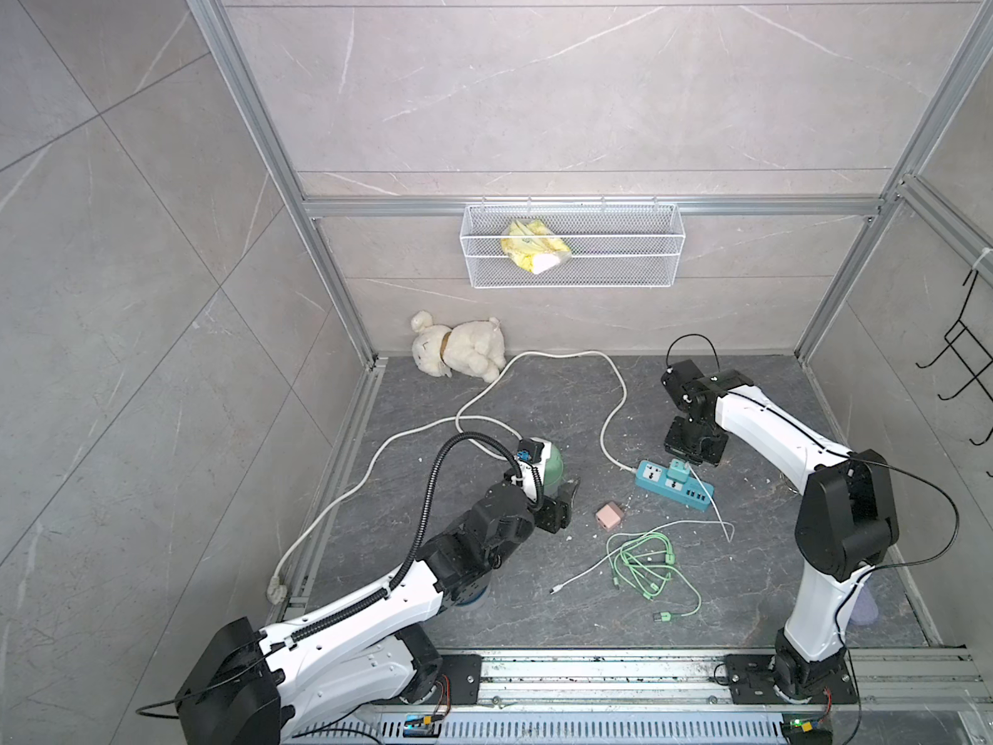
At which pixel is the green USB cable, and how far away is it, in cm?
(641, 563), 82.2 cm
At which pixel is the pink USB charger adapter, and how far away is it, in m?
(608, 516), 0.920 m
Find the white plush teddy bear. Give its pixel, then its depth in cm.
(470, 348), 112.3 cm
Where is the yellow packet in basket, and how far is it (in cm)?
(532, 245), 86.6 cm
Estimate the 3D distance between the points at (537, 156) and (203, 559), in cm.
89.8
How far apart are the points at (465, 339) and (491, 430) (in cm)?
23.7
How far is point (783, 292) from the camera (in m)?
1.12
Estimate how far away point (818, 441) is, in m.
0.55
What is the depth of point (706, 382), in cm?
67.9
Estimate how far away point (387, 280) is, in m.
1.10
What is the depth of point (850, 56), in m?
0.76
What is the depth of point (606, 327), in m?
1.22
